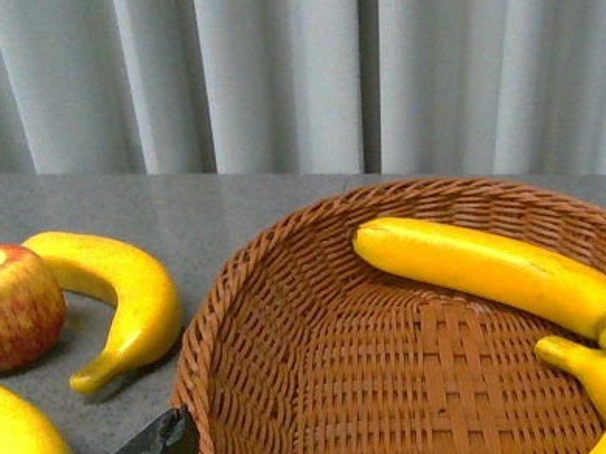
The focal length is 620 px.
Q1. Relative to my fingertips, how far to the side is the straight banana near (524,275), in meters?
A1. right: 0.078

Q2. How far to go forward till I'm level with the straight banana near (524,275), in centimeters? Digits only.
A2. 24.4

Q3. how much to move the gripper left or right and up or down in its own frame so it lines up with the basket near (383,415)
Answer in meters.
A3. left: 0.006, down: 0.148

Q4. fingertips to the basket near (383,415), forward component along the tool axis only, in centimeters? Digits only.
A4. 16.3

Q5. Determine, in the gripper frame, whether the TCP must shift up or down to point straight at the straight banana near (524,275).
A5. down

